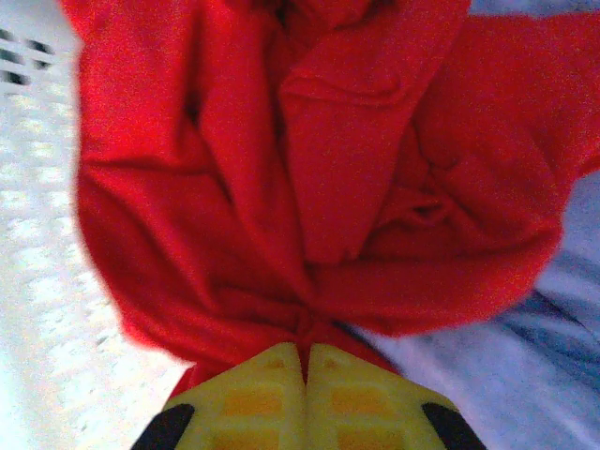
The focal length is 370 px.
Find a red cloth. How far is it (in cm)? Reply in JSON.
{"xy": [301, 164], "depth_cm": 9.5}
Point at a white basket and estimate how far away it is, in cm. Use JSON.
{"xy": [80, 388], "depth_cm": 11.0}
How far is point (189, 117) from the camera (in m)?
0.114
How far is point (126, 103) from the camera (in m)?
0.111
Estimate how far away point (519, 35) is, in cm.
10.5
